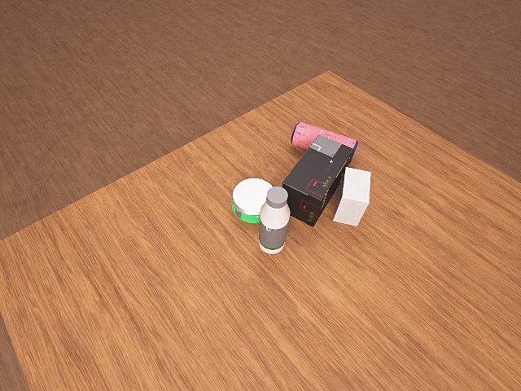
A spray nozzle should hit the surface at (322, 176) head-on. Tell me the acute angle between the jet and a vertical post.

About 0°.

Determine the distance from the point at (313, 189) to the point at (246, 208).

About 0.12 meters.

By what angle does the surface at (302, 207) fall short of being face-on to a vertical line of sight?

About 90°.

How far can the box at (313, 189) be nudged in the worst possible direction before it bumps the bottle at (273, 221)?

About 0.04 meters.

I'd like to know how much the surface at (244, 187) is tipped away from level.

About 0°.

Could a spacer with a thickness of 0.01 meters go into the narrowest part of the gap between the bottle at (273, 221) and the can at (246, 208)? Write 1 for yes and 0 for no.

1

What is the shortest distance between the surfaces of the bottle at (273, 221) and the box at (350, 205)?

About 0.10 meters.

